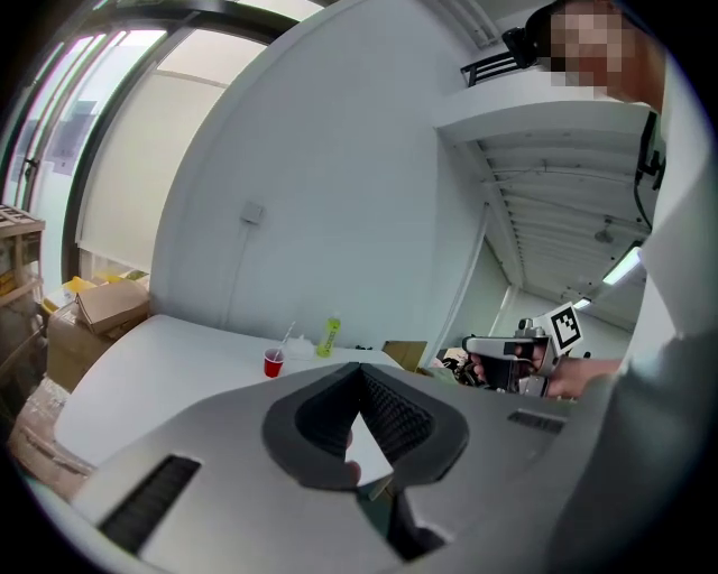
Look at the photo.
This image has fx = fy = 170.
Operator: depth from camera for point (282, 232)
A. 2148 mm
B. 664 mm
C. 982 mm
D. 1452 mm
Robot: B
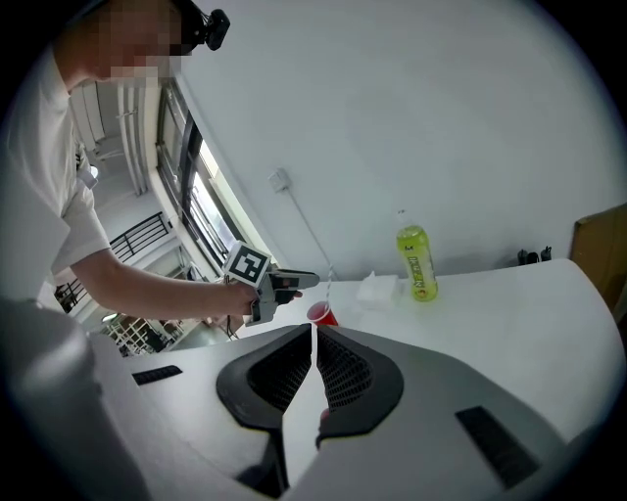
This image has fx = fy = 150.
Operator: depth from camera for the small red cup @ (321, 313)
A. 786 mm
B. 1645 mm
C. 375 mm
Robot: C
